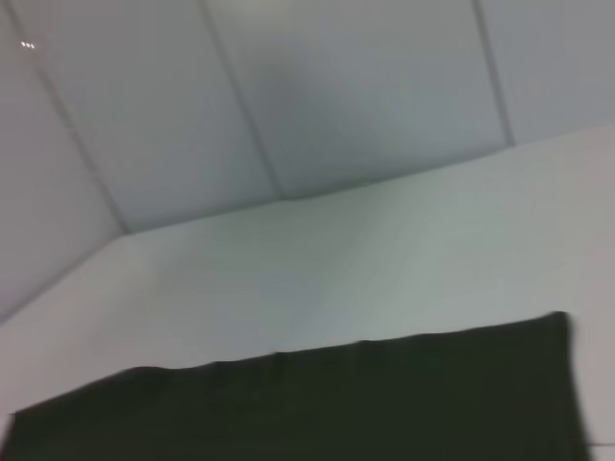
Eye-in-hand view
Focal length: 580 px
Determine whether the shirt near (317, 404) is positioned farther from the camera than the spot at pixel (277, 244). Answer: No.
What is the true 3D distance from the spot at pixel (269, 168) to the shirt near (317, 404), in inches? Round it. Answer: 24 in.
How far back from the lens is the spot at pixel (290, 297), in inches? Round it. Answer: 26 in.
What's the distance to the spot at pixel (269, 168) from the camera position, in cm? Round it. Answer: 101 cm.
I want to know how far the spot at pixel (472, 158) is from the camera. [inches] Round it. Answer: 36 in.
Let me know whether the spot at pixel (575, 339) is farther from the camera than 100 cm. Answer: No.
